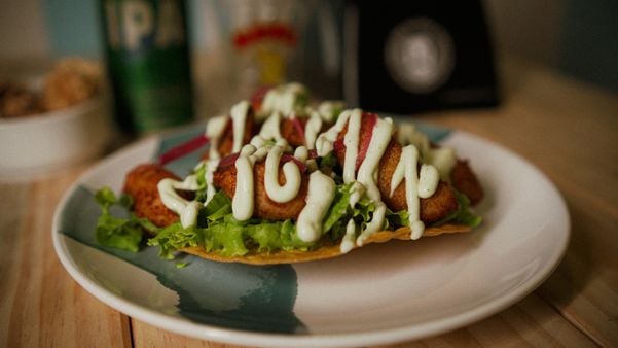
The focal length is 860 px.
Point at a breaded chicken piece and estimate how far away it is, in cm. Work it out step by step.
Pixel: (386, 176)
Edge pixels: (341, 131), (445, 215)
Apparent size = √((445 − 341)² + (215 − 131)²) = 134 px
Real size ≈ 6.2 cm
Depth = focal length × real size / apparent size = 860 × 6.2 / 134 = 39.8 cm
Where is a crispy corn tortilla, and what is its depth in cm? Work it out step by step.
Pixel: (320, 251)
Edge pixels: (182, 251), (470, 229)
Apparent size = √((470 − 182)² + (251 − 229)²) = 289 px
Real size ≈ 13.0 cm
Depth = focal length × real size / apparent size = 860 × 13.0 / 289 = 38.7 cm
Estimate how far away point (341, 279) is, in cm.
39.2
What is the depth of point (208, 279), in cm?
39.2
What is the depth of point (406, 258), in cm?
40.5
